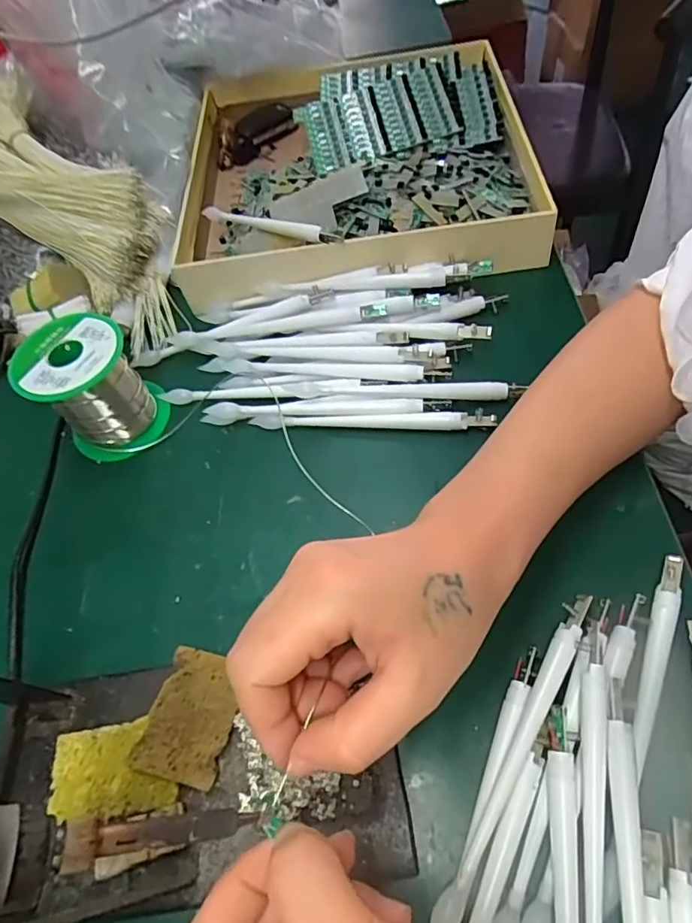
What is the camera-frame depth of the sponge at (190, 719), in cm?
26.0
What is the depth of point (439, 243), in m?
0.439
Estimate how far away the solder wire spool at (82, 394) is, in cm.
35.1
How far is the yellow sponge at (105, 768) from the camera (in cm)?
25.3
